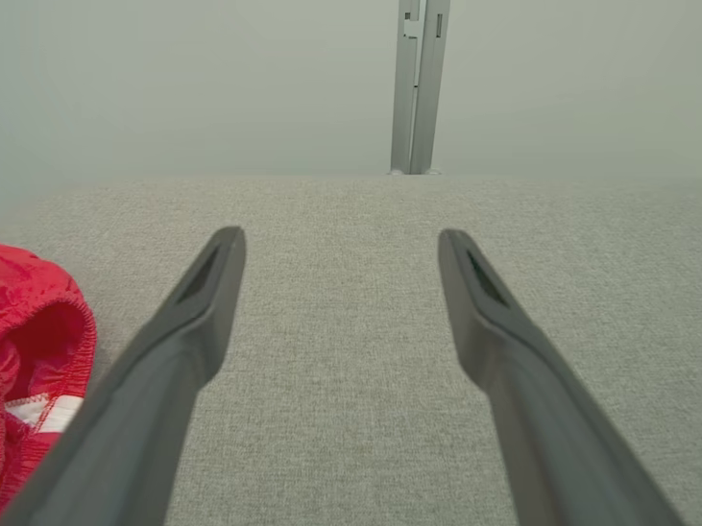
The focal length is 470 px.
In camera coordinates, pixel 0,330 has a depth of 227mm.
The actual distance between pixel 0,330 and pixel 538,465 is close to 257mm.
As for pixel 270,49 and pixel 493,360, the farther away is pixel 270,49.
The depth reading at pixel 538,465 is 67mm.
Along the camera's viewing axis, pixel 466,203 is 442mm out.
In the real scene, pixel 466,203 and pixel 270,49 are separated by 459mm, point to point.
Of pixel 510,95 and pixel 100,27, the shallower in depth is pixel 100,27.
